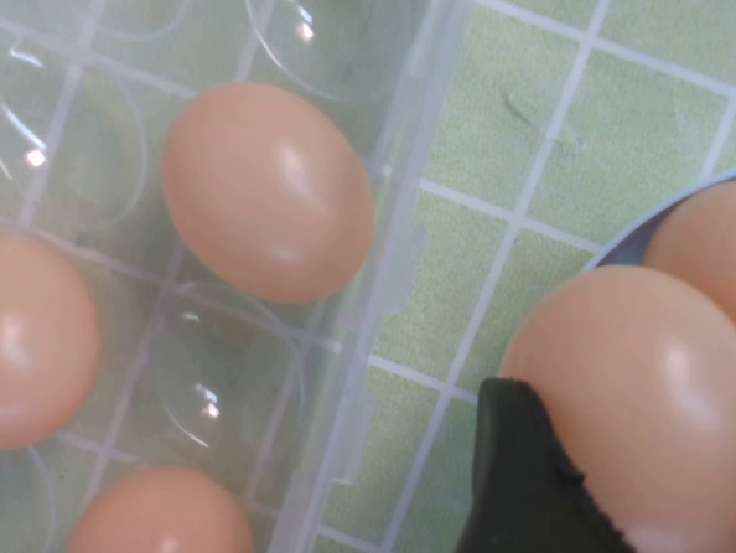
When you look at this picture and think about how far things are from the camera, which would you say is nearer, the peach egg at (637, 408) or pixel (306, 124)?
The peach egg at (637, 408) is nearer the lens.
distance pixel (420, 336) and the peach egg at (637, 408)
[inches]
Around 3.5 inches, point to point.
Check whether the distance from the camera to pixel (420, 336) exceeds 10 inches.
No.
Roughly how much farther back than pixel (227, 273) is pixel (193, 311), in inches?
The gap is 1.4 inches.
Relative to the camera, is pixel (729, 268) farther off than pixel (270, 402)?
No.
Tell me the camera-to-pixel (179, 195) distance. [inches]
The depth is 6.2 inches.
